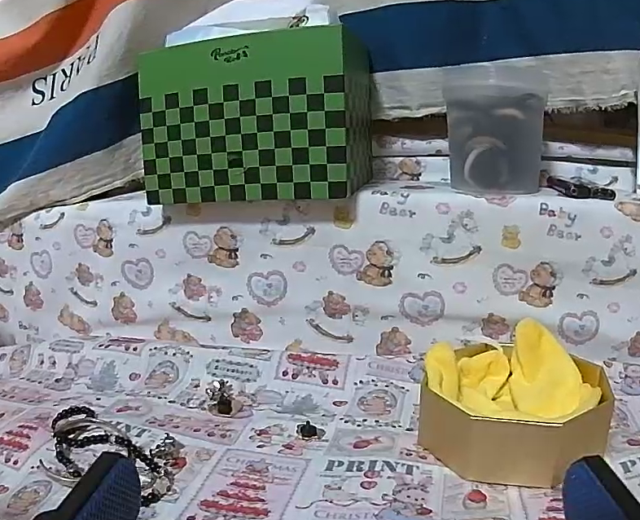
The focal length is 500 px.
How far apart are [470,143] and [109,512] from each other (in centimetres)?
37.6

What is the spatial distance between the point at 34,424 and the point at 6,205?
27.9 centimetres

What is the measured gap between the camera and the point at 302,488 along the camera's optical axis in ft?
0.829

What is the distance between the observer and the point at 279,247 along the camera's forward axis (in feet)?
1.374

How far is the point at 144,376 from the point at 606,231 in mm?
393

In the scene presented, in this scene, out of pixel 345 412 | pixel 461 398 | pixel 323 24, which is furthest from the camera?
pixel 323 24

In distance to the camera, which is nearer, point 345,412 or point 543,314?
point 345,412

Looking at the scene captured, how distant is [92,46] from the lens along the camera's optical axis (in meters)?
0.446

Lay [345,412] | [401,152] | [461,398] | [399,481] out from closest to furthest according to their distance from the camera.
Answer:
1. [399,481]
2. [461,398]
3. [345,412]
4. [401,152]

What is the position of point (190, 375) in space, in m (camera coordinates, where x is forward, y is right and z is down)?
(0.389, -0.106, 0.092)

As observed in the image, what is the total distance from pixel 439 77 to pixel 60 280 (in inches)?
17.09

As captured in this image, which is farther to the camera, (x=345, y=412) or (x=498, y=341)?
(x=498, y=341)

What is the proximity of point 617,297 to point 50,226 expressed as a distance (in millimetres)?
544

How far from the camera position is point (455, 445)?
0.848 ft

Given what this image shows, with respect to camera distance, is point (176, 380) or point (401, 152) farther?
point (401, 152)

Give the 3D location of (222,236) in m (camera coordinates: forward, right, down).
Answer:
(0.427, -0.084, -0.021)

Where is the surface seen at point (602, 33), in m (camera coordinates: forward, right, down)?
(0.373, 0.253, -0.217)

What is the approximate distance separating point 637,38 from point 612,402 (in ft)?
1.180

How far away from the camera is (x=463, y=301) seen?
389 millimetres

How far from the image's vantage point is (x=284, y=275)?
0.425 m

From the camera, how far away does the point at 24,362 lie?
16.73 inches

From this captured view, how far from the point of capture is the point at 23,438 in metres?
0.285

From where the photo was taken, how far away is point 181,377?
1.276 ft
